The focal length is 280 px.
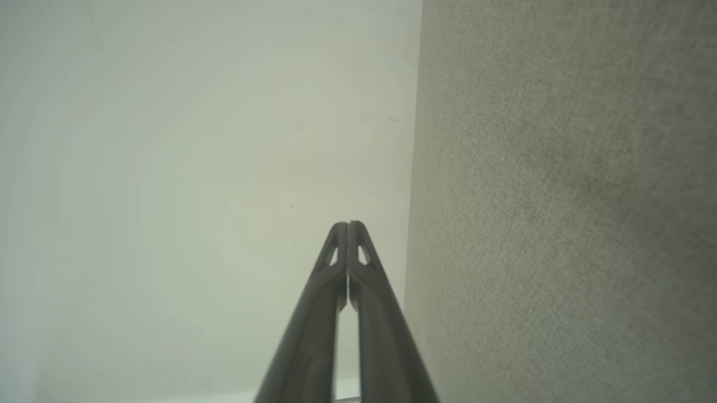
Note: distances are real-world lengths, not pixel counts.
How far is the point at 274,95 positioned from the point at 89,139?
0.26m

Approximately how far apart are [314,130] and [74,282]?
490 mm

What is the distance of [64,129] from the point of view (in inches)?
14.41

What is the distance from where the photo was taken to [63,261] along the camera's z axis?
1.457 feet

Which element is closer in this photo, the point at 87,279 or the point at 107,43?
the point at 107,43

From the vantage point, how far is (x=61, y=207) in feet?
1.33

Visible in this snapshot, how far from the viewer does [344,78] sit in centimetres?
41.1

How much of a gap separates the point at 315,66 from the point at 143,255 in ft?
1.29

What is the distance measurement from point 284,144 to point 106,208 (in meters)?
0.28

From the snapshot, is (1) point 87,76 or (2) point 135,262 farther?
(2) point 135,262

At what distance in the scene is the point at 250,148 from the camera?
1.345ft

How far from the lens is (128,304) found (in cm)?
47.2

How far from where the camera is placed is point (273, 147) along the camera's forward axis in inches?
16.50

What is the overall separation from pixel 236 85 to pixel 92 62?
18.2 centimetres

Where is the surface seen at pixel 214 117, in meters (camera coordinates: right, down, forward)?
(-0.196, -0.142, 0.377)

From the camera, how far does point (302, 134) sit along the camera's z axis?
0.42 m

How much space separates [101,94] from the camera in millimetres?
351

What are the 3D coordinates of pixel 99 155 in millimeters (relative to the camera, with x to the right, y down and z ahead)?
(-361, -91, 375)

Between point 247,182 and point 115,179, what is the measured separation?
0.593 ft

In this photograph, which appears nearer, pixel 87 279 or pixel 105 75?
pixel 105 75

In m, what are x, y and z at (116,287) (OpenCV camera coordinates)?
(-0.410, 0.113, 0.457)
